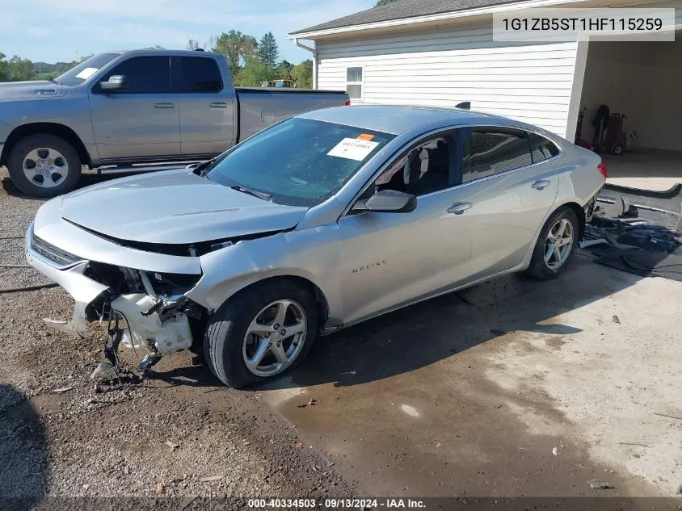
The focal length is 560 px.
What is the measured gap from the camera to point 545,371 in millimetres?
3905

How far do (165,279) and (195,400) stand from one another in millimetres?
755

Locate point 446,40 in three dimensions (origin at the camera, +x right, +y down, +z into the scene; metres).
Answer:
(2.37, -4.82, 12.53)

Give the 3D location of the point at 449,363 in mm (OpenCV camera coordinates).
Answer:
(773, 770, 3967)

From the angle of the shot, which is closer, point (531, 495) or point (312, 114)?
point (531, 495)

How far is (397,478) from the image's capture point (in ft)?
9.30

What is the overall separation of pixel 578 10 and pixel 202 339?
370 inches

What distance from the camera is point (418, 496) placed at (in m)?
2.73

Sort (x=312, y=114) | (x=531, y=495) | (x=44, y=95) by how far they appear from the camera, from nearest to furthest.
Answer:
(x=531, y=495), (x=312, y=114), (x=44, y=95)

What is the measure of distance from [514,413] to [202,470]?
6.11 feet

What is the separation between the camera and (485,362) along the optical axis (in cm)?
401

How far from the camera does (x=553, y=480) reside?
286 centimetres

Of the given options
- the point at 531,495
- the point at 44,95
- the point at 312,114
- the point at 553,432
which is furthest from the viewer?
the point at 44,95

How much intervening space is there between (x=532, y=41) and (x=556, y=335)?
8072 mm

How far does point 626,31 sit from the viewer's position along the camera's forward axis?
957 cm

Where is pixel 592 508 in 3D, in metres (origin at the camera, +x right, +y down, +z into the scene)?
(1.22, 1.22, 2.70)

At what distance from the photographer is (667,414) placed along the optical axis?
345cm

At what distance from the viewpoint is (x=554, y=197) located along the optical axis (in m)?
5.07

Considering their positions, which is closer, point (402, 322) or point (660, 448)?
point (660, 448)

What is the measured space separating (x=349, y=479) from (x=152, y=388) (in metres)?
1.42

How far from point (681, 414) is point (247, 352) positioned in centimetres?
272

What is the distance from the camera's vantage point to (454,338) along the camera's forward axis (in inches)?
171
